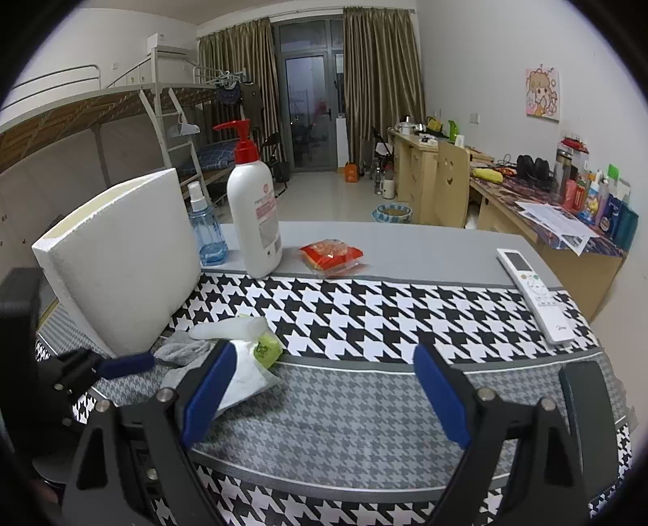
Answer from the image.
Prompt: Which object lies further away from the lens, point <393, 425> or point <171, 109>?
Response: Point <171, 109>

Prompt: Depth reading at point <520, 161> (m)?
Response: 0.77 m

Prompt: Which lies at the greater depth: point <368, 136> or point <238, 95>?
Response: Point <368, 136>

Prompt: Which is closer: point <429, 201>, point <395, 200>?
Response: Point <429, 201>

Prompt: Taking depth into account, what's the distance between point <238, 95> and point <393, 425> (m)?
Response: 3.17 m

